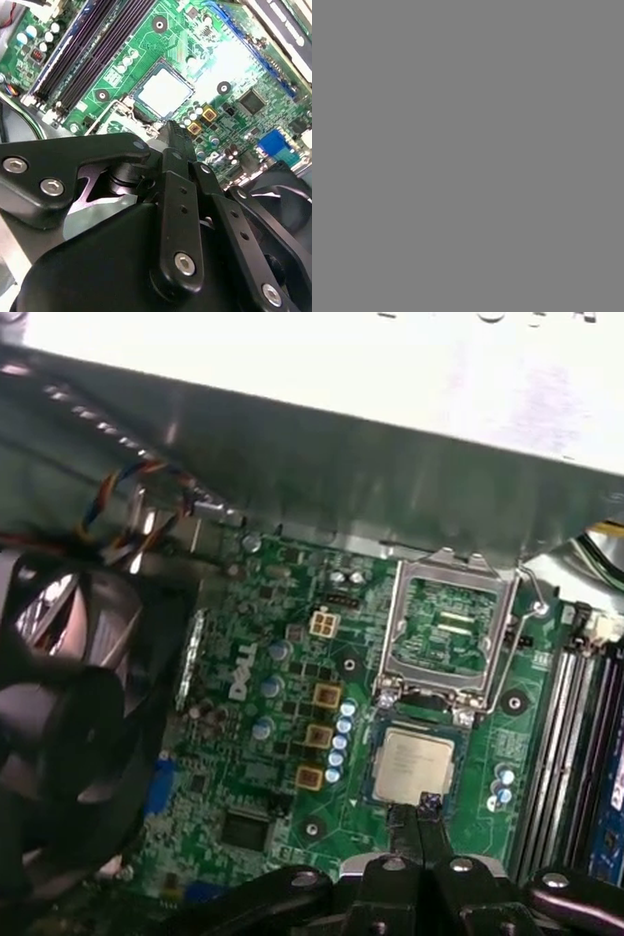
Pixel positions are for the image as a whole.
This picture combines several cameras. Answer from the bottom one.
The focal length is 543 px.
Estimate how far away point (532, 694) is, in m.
0.242
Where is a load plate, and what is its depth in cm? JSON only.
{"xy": [456, 567], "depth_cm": 21.9}
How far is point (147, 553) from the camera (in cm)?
21.6
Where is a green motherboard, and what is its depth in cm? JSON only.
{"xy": [276, 732], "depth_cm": 24.5}
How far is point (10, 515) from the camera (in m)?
0.146
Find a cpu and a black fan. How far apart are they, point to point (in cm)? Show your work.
Cpu: pixel (412, 764), depth ≈ 23.6 cm
Black fan: pixel (29, 732), depth ≈ 13.1 cm
Offset across the image ≈ 10.5 cm
Depth offset = 23.6 - 13.1 = 10.5 cm
Total distance = √(offset across the image² + depth offset²) = √(10.5² + 10.5²) = 14.8 cm
